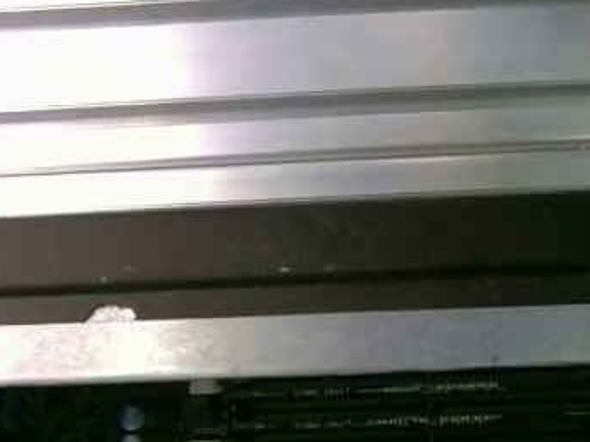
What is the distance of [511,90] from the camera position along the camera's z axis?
0.25 meters

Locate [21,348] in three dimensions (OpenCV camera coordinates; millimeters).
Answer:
(-30, 14, 78)

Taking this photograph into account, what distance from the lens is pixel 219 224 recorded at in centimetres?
7.6

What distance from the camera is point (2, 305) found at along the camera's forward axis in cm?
7.9

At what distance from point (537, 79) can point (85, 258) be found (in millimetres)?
215

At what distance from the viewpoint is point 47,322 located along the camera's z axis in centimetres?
7.8

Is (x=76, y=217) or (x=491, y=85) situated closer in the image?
(x=76, y=217)

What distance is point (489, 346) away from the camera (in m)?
0.07

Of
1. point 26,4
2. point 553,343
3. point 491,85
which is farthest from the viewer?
point 26,4

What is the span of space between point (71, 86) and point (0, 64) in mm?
29

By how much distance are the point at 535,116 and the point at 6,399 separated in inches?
8.23

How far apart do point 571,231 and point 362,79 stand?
200 millimetres

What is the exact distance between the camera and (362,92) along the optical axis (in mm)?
262

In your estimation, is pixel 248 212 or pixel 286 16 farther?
pixel 286 16

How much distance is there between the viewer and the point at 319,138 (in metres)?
0.26

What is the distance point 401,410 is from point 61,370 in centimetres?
15.3

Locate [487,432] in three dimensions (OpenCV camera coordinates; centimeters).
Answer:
(6.0, 6.7, 20.5)

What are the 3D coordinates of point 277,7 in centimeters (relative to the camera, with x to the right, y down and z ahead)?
(-0.6, -8.1, 27.1)

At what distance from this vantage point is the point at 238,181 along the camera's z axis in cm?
26.4

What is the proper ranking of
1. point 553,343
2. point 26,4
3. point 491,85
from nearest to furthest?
point 553,343 → point 491,85 → point 26,4

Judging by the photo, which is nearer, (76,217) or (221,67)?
(76,217)

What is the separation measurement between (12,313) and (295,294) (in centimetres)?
3.1

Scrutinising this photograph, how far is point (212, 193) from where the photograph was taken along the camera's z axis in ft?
0.87
